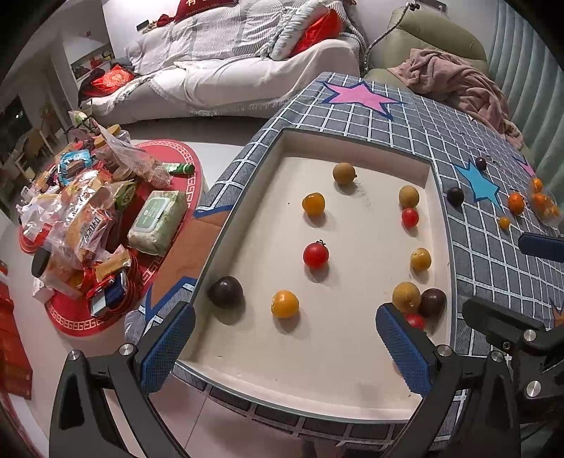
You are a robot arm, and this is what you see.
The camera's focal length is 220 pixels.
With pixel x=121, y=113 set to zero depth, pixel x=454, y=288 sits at -116.0 cm.
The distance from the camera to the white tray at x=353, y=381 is 14.1 cm.
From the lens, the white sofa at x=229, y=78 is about 89.2 cm away.
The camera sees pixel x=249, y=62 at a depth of 87.6 cm.
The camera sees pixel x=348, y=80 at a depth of 46.5 cm.
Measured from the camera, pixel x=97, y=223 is 35.2 cm away.
